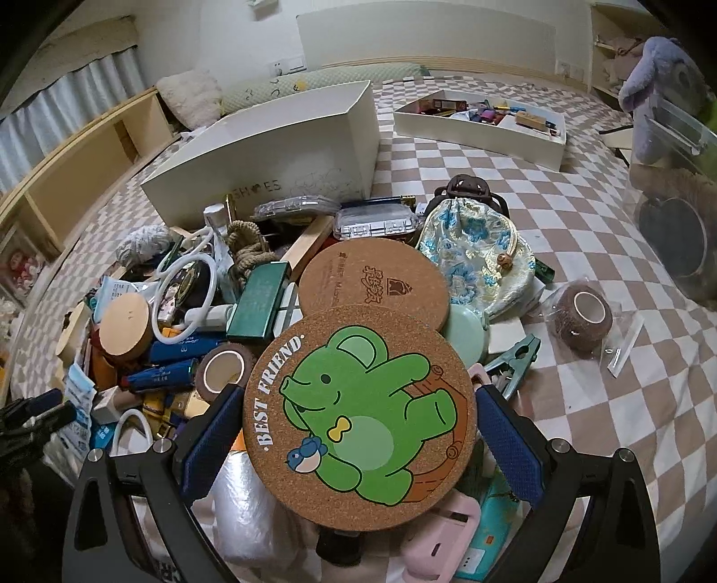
Q: So is the cork coaster @ <359, 417> further from the camera than 200mm, would you say?
A: No.
Q: the spot at <456, 326> vs the spot at <539, 211>, which is further away
Answer in a sentence.
A: It's the spot at <539, 211>.
Q: Determine whether the spot at <196, 224> is located at a distance greater than 440mm from the camera.
A: No.
Q: Tell me the distance from the viewpoint to the spot at <429, 177>. In millimetres, please. Answer in a sentence.
A: Its depth is about 330mm.
Q: Looking at this photo, would you say the spot at <371, 435> is nearer to the camera than the spot at <558, 228>?
A: Yes.
Q: Any idea how far the spot at <558, 228> is from the cork coaster @ <359, 417> (millimetres)? Tell me briefly.
A: roughly 287mm
Q: Find the distance between the spot at <345, 236> and the camera. In millimetres, please. Answer in a sentence.
A: The depth is 220mm.
